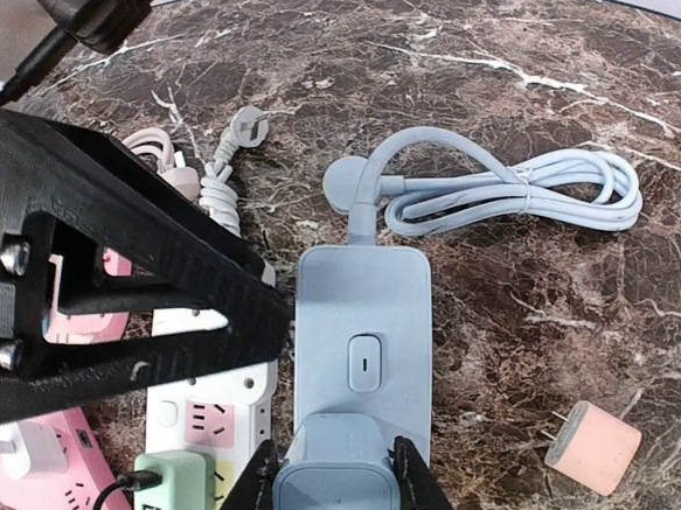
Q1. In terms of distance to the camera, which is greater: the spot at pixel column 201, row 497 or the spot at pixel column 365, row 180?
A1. the spot at pixel column 201, row 497

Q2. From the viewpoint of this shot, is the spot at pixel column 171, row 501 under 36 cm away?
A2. yes

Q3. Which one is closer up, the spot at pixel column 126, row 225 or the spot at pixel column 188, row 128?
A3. the spot at pixel column 126, row 225

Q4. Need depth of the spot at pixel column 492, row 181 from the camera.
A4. 23.1 cm

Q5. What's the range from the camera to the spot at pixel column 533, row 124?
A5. 26.8 cm

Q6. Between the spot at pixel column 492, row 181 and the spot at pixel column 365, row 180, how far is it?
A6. 11.9 cm

